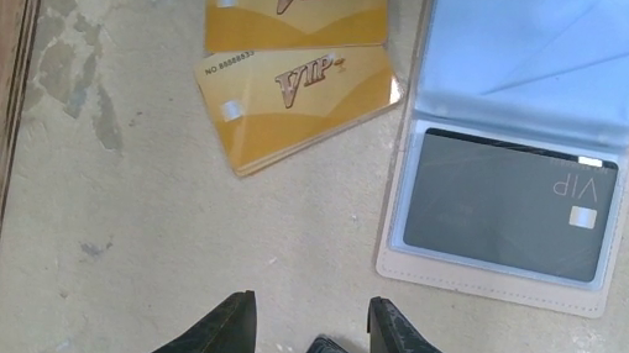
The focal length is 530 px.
Question: If objects are stored in an array ordered by image column, with index 0 at the left, which gets index 0: the orange-yellow card located at (x=263, y=15) or the black card located at (x=510, y=200)?
Answer: the orange-yellow card

Question: For a person standing where the camera is and facing the same way, which hand, left or right, is nearer to the black card located at (x=510, y=200)?
Answer: right

Question: Scanning the photo bottom row first and moving up, which gets encountered earlier, the black card located at (x=510, y=200) or the orange-yellow card located at (x=263, y=15)?
Answer: the black card

